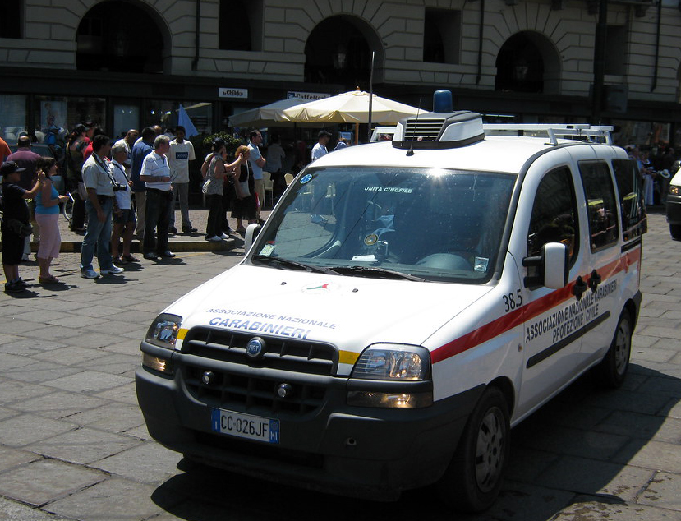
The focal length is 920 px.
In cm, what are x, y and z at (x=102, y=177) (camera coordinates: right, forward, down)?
(-301, 1174, -104)

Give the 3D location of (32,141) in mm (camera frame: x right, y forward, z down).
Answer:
(-7299, 22080, -2812)

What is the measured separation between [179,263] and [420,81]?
16.6 m

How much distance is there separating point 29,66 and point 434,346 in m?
20.6

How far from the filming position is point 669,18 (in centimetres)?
3338

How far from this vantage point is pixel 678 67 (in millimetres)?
34136

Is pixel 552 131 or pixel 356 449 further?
pixel 552 131

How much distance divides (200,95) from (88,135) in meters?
5.83

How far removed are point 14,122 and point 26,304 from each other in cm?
1392

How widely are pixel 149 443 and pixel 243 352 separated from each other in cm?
159

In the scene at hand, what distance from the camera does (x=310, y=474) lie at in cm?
434

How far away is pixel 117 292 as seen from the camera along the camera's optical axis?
11.1 meters

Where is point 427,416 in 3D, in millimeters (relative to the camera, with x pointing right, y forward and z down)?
(401, 4239, 717)

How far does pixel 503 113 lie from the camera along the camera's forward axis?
30.0m

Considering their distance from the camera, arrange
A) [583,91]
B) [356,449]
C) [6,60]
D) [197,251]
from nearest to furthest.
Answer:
[356,449] → [197,251] → [6,60] → [583,91]

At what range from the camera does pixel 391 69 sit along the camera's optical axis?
28037 mm

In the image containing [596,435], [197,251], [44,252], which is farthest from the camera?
[197,251]

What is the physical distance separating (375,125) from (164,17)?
7.41 meters

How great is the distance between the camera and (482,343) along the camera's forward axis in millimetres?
4638

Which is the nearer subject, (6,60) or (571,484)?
(571,484)

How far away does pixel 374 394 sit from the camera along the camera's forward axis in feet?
13.9

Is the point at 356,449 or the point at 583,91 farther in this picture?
the point at 583,91

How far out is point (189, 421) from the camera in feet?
15.1
